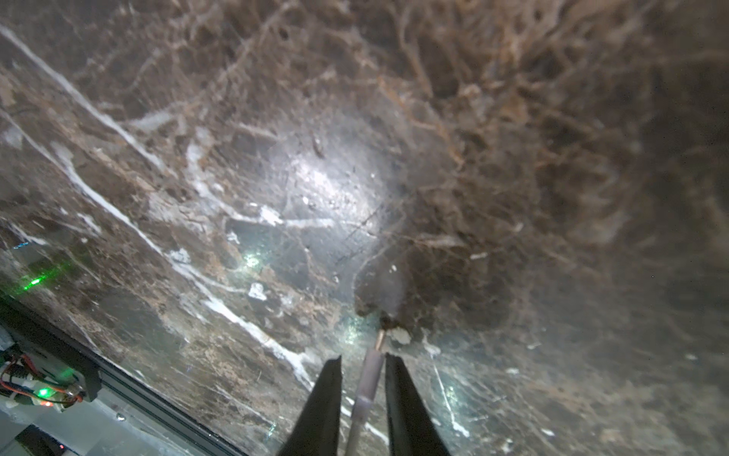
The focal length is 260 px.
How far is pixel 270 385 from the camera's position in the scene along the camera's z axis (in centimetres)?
14.7

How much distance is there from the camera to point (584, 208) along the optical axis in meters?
0.062

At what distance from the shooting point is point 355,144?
70mm

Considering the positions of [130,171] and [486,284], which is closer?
[486,284]

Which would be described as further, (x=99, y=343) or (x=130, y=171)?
(x=99, y=343)

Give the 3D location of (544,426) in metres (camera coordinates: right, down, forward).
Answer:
(0.070, 0.072, 0.099)

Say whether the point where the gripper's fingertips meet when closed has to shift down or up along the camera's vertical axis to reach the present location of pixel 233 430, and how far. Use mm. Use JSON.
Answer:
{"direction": "down", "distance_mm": 98}

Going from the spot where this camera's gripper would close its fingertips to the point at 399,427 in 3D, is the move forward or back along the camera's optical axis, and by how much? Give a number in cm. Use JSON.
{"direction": "back", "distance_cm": 2.3}

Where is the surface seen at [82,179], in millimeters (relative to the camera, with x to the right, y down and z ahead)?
(-123, -19, 111)

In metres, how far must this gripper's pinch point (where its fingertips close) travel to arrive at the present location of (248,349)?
0.076

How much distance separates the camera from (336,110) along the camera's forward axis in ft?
0.222

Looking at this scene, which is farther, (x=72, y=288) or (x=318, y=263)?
(x=72, y=288)

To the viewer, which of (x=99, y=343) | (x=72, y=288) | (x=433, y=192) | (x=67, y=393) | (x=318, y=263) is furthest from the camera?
(x=67, y=393)

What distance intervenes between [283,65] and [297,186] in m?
0.031

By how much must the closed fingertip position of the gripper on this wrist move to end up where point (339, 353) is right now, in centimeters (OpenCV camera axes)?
(-1.2, 0.3, 2.0)

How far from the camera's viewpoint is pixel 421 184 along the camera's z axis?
0.070 m

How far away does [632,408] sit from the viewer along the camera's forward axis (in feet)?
0.275

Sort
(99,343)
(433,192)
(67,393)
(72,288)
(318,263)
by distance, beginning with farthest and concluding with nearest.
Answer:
(67,393) > (99,343) > (72,288) > (318,263) > (433,192)

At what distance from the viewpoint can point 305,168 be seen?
78 millimetres

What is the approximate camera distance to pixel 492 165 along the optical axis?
2.48 inches

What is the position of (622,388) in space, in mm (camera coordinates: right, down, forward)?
(83, 48, 81)

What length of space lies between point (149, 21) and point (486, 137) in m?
0.096

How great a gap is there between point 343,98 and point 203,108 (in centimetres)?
4.6

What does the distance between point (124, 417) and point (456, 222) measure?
374 millimetres

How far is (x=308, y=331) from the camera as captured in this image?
11.4 cm

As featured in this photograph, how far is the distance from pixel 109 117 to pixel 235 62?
2.36 inches

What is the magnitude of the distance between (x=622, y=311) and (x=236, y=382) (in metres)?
0.188
